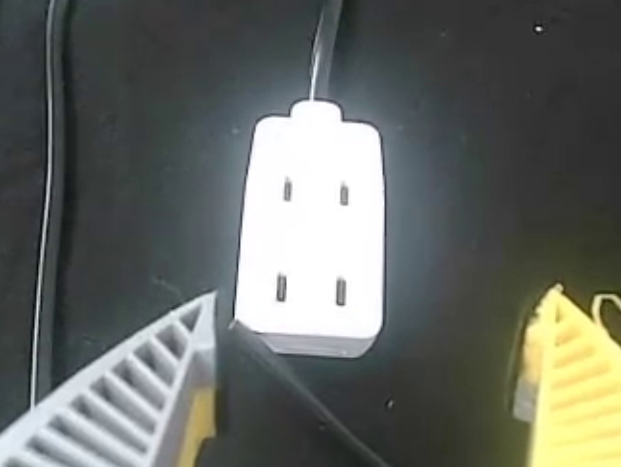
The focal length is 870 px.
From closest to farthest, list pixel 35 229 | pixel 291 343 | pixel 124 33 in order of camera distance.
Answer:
pixel 291 343
pixel 35 229
pixel 124 33

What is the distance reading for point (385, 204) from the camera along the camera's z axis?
21.5 centimetres

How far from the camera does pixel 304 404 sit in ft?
0.62

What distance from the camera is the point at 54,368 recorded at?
18.5cm

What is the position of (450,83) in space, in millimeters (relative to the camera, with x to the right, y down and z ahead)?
(38, -40, 233)

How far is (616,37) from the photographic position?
9.67 inches

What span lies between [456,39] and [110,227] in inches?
4.26

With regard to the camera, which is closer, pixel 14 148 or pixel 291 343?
pixel 291 343

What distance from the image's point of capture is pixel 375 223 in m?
0.18

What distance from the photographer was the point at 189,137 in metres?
0.21

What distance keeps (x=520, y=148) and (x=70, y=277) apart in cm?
11.6

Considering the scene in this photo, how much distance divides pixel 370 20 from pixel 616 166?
0.250 feet

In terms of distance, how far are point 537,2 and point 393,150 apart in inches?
2.69

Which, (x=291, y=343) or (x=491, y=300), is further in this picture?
(x=491, y=300)

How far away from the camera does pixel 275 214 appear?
0.604 ft

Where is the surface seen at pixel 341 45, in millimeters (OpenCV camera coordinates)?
(8, -51, 234)

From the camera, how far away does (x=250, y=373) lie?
0.19 m

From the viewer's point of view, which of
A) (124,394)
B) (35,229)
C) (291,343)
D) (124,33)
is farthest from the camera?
(124,33)

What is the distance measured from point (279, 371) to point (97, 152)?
68 millimetres

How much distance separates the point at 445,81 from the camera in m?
0.23

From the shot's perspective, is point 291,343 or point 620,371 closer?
point 620,371

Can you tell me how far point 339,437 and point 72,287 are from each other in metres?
0.07

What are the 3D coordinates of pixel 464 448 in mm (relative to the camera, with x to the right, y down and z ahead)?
(33, 46, 191)
